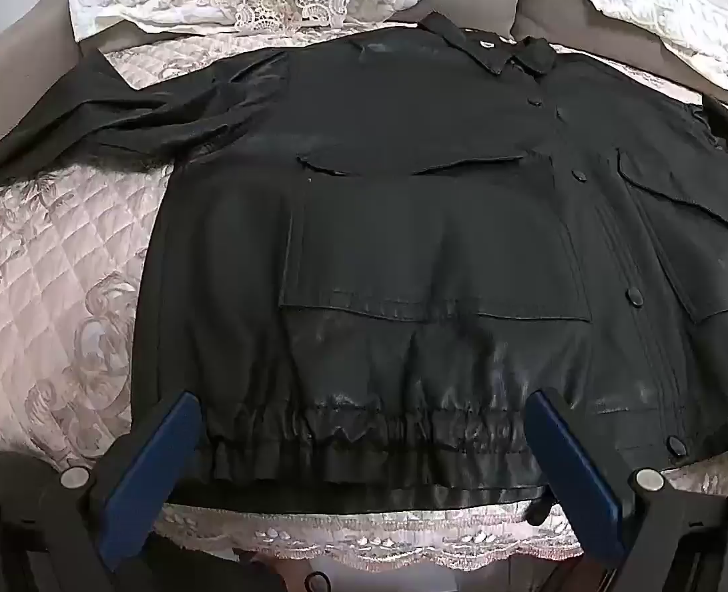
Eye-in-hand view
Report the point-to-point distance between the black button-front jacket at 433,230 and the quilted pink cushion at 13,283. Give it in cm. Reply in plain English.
Just about 29.1 centimeters.

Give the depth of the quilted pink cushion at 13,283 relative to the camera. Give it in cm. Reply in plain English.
The camera is 21.6 centimeters from the quilted pink cushion at 13,283.

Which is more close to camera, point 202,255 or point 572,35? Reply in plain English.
Looks like point 202,255.

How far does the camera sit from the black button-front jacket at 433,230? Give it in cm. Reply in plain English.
Depth: 20.6 centimeters.

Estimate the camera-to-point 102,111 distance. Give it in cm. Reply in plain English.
I'd estimate 26.7 centimeters.

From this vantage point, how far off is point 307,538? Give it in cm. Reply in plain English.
Its depth is about 18.2 centimeters.

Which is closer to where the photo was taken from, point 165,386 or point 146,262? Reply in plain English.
Point 165,386 is closer to the camera.

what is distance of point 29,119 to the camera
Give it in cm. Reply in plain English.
Estimated at 25.3 centimeters.

